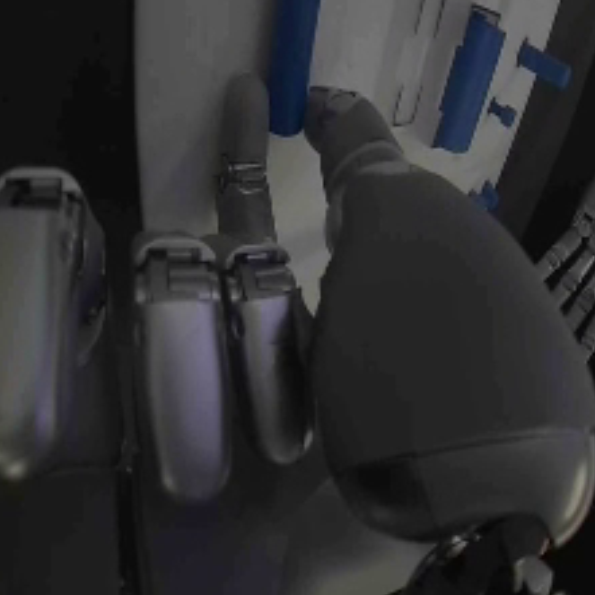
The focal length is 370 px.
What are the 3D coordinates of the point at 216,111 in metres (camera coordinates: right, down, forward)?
(-0.030, -0.053, 0.121)

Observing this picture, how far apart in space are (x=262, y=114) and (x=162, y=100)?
3.6 centimetres

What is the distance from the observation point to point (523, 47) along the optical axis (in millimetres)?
225

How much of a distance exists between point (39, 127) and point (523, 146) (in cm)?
49.9

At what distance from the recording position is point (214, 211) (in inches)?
5.72

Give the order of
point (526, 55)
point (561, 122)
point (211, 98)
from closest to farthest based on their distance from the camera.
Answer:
point (211, 98)
point (526, 55)
point (561, 122)

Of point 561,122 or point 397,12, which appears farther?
point 561,122

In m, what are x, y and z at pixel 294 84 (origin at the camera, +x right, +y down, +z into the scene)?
(-0.001, -0.060, 0.119)

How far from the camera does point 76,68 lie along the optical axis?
8.7cm

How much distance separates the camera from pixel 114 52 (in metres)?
0.091

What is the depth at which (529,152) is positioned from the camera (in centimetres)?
43.3

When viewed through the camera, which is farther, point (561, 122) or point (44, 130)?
point (561, 122)

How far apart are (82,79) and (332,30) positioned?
97 millimetres

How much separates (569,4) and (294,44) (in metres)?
0.409

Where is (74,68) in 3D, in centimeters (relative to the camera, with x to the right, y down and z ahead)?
(-6.8, -5.1, 8.6)

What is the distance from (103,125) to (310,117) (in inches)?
2.88

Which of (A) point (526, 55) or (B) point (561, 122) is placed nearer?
(A) point (526, 55)

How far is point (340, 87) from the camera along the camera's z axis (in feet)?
0.491

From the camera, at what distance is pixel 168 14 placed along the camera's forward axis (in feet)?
0.298

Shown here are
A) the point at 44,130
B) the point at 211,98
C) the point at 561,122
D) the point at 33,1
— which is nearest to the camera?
the point at 33,1

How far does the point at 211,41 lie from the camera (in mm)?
104

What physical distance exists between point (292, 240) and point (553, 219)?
2.578 ft

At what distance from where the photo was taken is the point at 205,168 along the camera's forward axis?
0.432 ft
